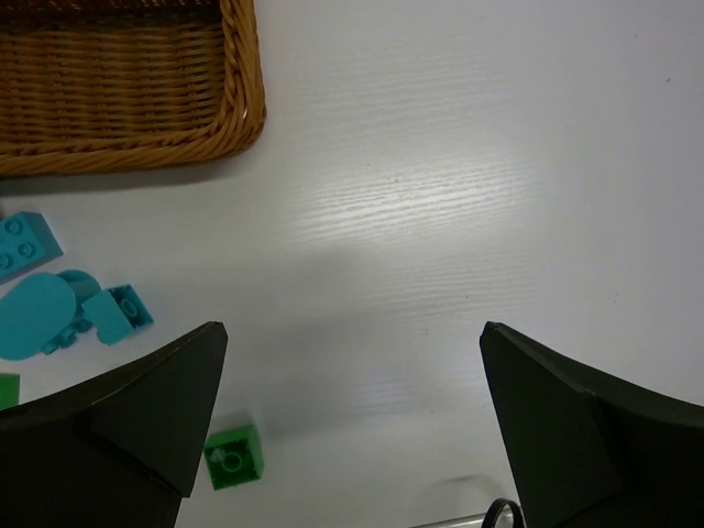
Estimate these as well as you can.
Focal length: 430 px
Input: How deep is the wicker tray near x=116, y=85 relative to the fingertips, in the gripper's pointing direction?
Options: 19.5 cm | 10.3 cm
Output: 19.5 cm
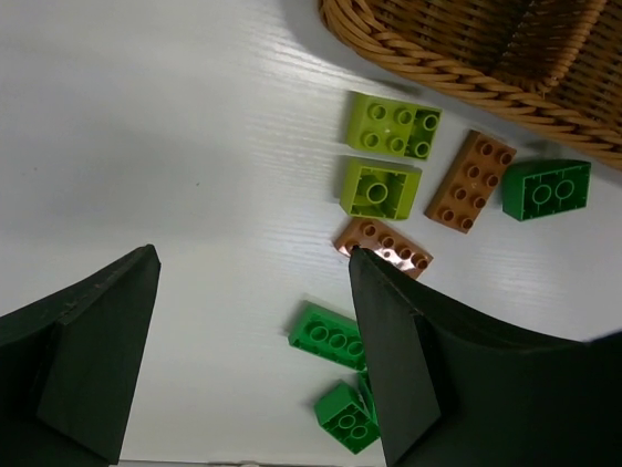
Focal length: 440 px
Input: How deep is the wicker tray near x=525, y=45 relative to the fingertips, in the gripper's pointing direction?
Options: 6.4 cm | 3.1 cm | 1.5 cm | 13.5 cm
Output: 13.5 cm
